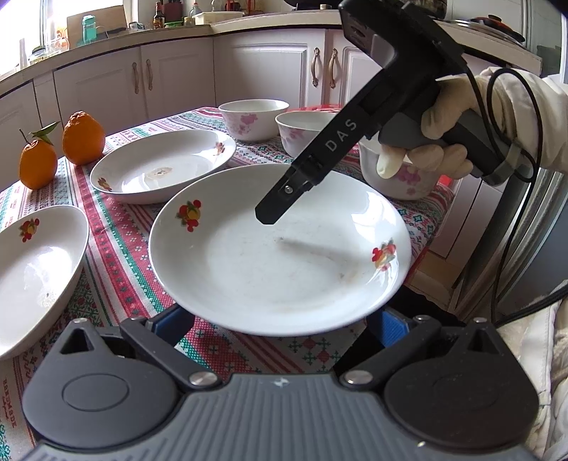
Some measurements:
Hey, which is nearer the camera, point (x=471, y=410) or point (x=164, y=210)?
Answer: point (x=471, y=410)
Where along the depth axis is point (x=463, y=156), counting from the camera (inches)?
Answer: approximately 6 inches
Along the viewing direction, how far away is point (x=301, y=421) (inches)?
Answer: approximately 2 inches
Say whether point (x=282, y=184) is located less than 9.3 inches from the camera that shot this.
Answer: yes
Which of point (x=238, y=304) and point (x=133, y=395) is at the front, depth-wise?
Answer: point (x=133, y=395)
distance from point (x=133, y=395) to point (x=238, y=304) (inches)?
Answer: approximately 4 inches
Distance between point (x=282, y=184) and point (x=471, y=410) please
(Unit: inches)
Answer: approximately 6 inches
